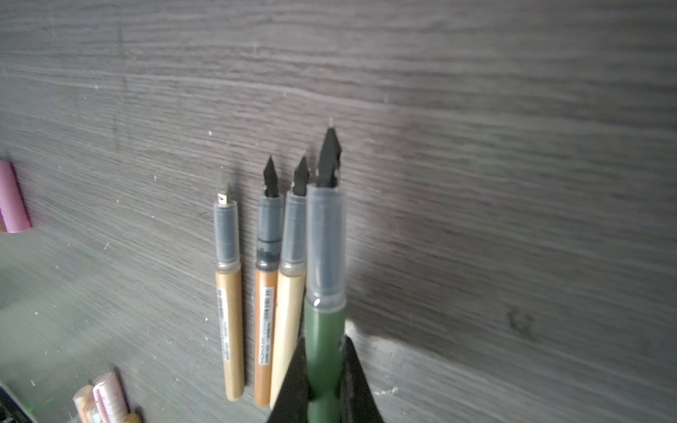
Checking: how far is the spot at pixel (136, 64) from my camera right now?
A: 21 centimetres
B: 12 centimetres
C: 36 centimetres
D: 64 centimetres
B
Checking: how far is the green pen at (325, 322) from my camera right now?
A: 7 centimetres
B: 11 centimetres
A
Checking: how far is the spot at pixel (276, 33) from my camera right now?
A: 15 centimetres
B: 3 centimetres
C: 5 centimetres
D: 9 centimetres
D
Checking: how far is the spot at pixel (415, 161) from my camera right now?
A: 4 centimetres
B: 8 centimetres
B
